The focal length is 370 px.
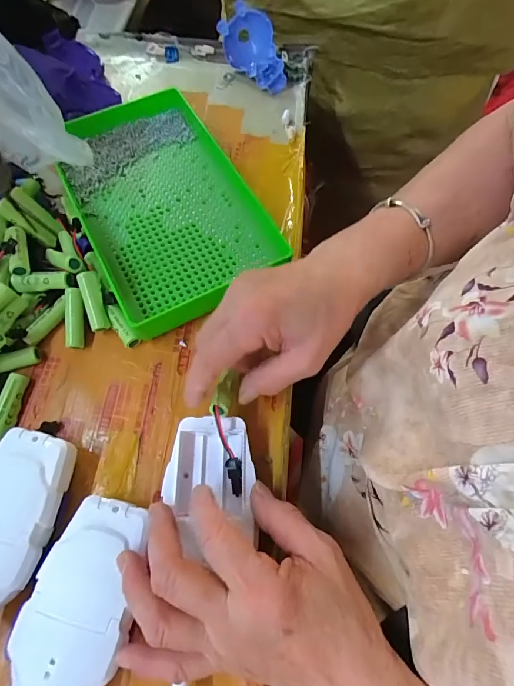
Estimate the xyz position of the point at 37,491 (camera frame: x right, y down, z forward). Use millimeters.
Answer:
(-143, 97, 244)

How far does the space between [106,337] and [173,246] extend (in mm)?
102

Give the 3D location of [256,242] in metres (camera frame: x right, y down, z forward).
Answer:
(-0.001, -0.094, 0.348)

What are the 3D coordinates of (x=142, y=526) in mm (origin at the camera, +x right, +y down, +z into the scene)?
(-73, 117, 238)

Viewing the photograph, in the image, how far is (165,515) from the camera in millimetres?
230

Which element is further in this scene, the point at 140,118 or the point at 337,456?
the point at 140,118

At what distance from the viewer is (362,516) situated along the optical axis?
26.8 cm

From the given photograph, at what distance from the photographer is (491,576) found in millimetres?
161

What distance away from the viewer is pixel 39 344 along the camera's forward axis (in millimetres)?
316

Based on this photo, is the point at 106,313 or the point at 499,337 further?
the point at 106,313

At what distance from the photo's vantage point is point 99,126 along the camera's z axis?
380mm

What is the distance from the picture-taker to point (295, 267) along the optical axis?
254 millimetres

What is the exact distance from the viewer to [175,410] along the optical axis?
0.976 feet

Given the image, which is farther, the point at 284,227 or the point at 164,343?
the point at 284,227

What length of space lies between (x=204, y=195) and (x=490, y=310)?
284 millimetres

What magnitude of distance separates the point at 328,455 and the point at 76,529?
0.192 m

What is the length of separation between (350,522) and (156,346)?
0.674ft

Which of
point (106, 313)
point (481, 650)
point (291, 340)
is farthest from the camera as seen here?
point (106, 313)

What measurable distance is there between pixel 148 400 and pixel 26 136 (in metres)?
0.235

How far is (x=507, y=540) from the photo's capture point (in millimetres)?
155

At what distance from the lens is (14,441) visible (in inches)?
10.14

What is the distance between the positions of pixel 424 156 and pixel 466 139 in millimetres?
324

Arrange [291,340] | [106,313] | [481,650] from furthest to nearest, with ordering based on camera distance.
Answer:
[106,313] > [291,340] > [481,650]
